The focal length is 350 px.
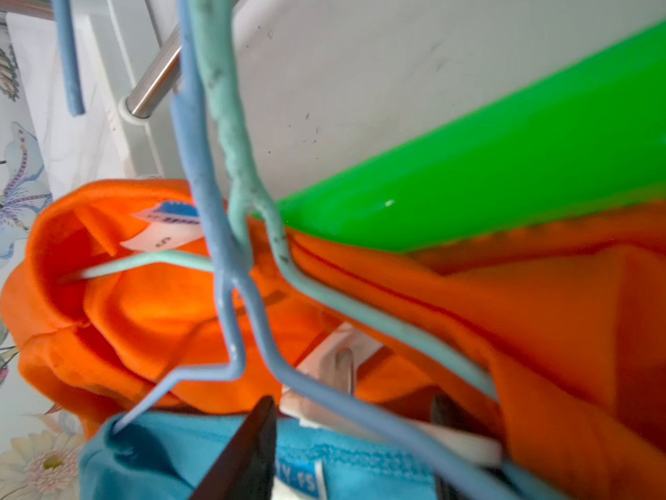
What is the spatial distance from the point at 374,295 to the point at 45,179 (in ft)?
2.30

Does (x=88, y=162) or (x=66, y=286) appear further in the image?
(x=88, y=162)

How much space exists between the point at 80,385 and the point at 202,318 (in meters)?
0.08

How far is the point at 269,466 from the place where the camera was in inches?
3.49

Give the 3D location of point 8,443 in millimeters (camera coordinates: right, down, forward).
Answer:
(-445, 246, 525)

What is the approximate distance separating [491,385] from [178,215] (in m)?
0.08

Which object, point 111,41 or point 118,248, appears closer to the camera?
point 118,248

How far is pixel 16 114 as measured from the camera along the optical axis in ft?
1.83

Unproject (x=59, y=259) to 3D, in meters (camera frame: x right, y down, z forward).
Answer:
(-0.085, 0.002, 0.114)

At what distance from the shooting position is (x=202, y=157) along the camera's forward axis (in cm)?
6.3

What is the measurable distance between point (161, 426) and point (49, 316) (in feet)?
0.20

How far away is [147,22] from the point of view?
245mm

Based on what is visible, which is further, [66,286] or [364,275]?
[66,286]

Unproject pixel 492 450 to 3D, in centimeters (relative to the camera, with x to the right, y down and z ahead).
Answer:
(2.8, 3.3, 6.2)

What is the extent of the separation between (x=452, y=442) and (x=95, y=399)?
0.17m

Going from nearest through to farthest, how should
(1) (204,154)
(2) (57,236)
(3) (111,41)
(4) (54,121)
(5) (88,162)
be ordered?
(1) (204,154) → (2) (57,236) → (3) (111,41) → (5) (88,162) → (4) (54,121)

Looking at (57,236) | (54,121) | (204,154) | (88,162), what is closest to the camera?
(204,154)

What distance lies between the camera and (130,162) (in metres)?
0.24

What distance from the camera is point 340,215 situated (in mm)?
69

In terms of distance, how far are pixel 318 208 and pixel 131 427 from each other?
0.15 m

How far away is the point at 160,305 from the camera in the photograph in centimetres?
10.9

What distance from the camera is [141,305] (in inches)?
4.45

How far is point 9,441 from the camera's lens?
52.5 centimetres
